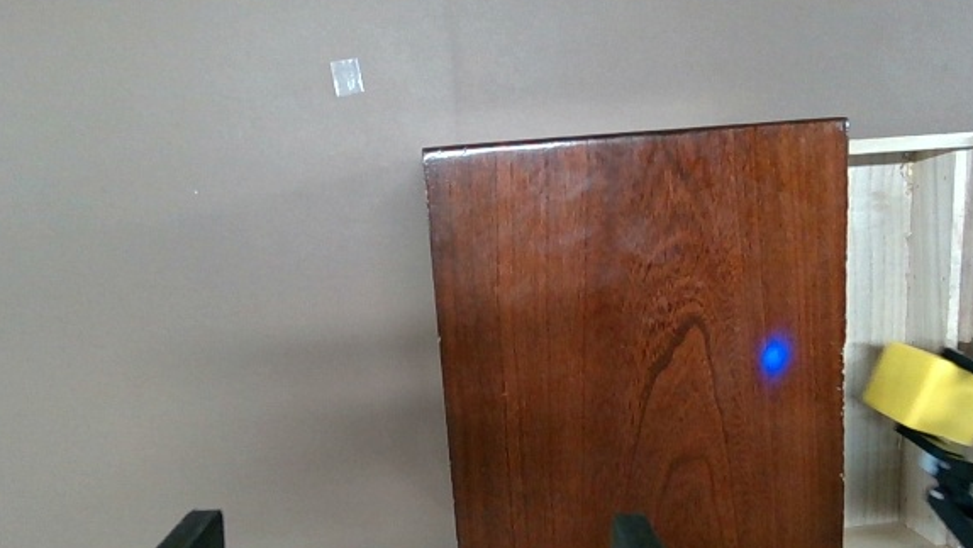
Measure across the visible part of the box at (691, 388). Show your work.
Actual span: about 25.2 cm
Edges: (446, 411), (841, 375)
Span in the image = sqrt((841 - 446)^2 + (411 - 375)^2) = 397 px
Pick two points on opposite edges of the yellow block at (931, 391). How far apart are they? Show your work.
Actual span: about 5.4 cm
Edges: (916, 429), (945, 359)
Span in the image = sqrt((945 - 916)^2 + (429 - 359)^2) = 76 px
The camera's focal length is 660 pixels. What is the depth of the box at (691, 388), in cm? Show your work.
Distance from the camera = focal length * actual span / span in the image = 660 * 25.2 / 397 = 41.9 cm
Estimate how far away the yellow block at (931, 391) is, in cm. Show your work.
Distance from the camera = focal length * actual span / span in the image = 660 * 5.4 / 76 = 46.9 cm
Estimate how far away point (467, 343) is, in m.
0.396
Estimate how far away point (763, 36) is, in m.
0.586
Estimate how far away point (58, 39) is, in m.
0.548
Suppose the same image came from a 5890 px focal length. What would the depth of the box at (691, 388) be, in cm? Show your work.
Distance from the camera = focal length * actual span / span in the image = 5890 * 25.2 / 397 = 373.9 cm
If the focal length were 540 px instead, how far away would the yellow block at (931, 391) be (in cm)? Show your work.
Distance from the camera = focal length * actual span / span in the image = 540 * 5.4 / 76 = 38.4 cm
